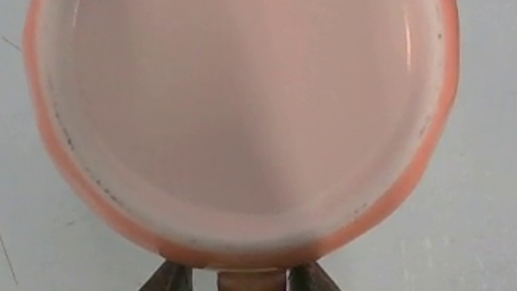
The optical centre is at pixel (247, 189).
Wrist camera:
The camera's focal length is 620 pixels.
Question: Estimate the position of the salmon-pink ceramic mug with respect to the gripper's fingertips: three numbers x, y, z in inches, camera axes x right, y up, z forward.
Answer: (0.0, 1.7, -1.9)

